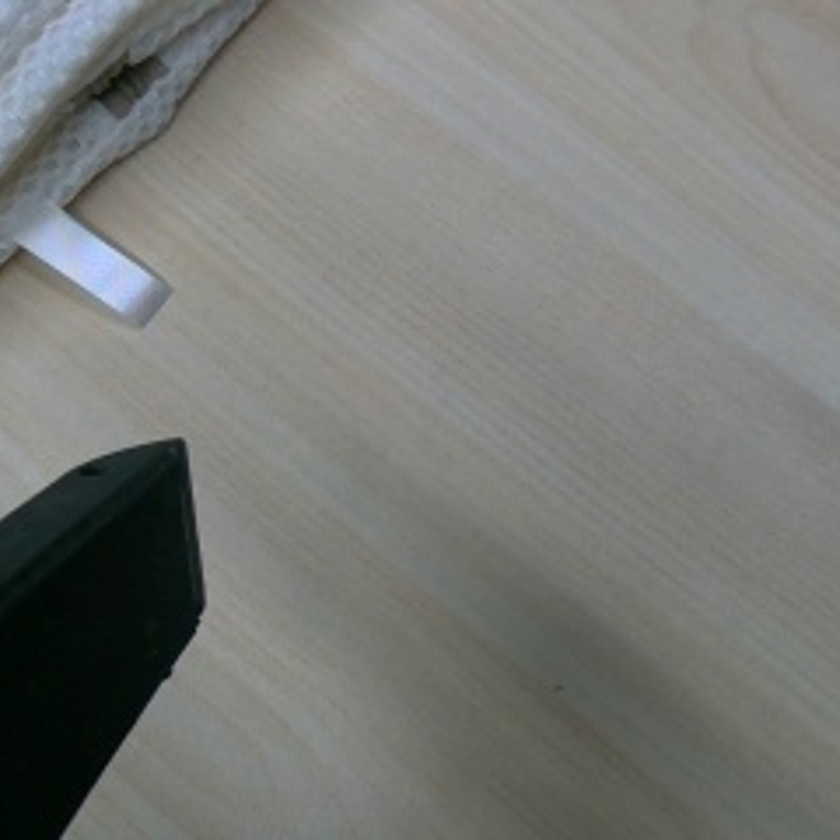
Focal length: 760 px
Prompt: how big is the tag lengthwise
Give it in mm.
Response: 30

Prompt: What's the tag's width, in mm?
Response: 12

